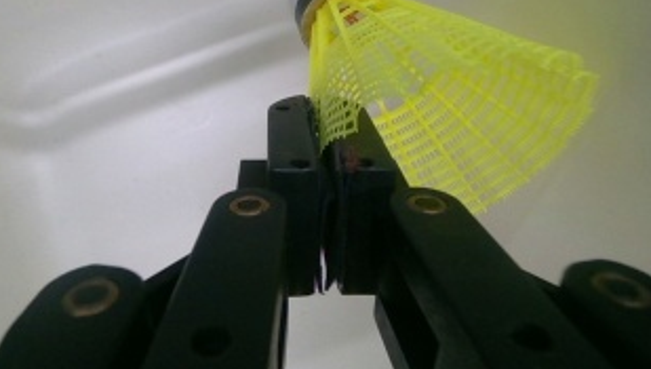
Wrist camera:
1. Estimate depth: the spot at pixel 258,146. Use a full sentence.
The depth of the spot at pixel 258,146 is 20.8 centimetres.
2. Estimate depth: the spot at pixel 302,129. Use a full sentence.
The depth of the spot at pixel 302,129 is 10.2 centimetres.
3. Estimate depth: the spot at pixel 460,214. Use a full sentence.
The depth of the spot at pixel 460,214 is 8.0 centimetres.
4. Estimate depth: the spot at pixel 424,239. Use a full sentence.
The depth of the spot at pixel 424,239 is 7.2 centimetres.
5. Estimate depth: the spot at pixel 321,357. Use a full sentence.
The depth of the spot at pixel 321,357 is 19.8 centimetres.
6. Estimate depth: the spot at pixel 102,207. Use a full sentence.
The depth of the spot at pixel 102,207 is 19.8 centimetres.
